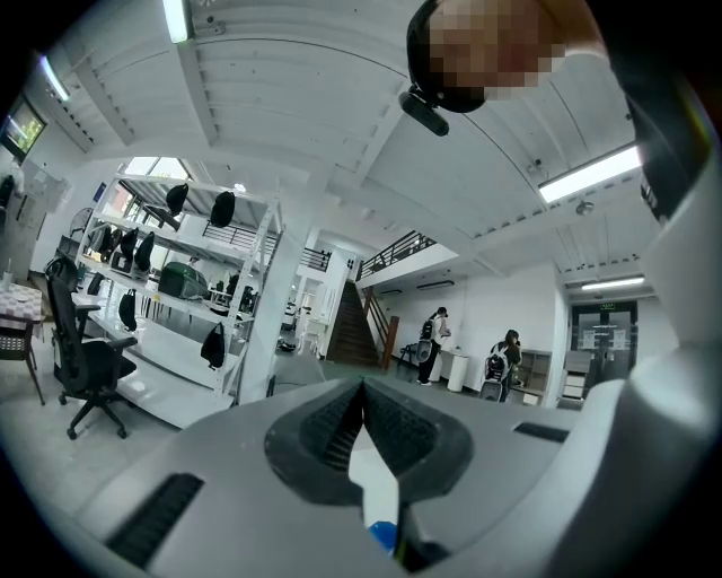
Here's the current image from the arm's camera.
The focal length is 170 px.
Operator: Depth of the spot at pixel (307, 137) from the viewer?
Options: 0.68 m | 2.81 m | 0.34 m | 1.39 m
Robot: 1.39 m
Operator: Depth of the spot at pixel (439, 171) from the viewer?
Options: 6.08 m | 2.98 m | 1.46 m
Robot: 1.46 m
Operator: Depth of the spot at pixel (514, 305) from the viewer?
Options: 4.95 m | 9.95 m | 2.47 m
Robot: 2.47 m
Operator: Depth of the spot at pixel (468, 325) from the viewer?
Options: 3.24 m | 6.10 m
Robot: 3.24 m
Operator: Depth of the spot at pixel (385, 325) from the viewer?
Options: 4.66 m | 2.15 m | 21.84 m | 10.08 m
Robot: 4.66 m
